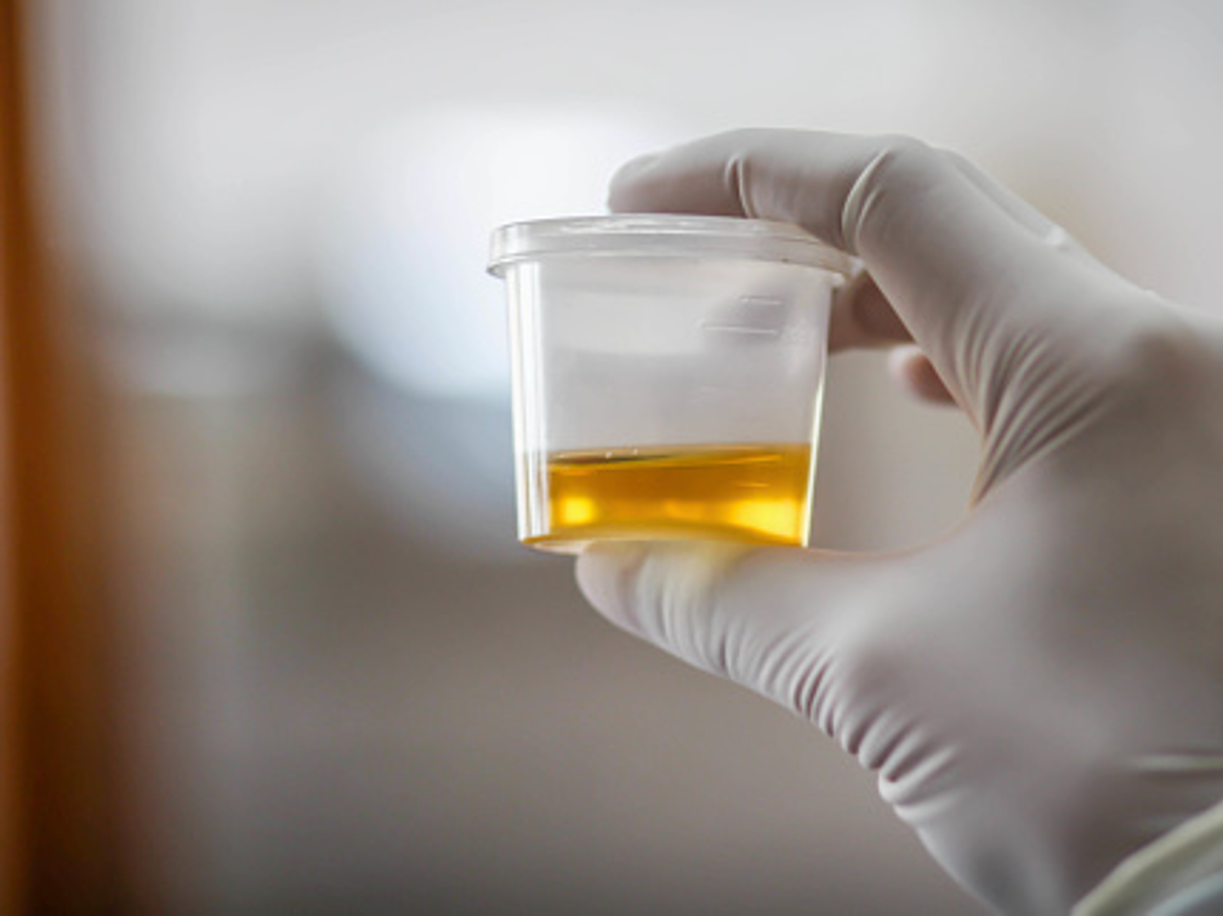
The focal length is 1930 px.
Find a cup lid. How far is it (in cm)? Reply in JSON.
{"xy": [664, 240], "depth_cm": 35.6}
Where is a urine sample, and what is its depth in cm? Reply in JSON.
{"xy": [666, 376], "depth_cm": 35.6}
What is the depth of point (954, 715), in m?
0.35
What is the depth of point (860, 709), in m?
0.36
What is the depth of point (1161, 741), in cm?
33.4
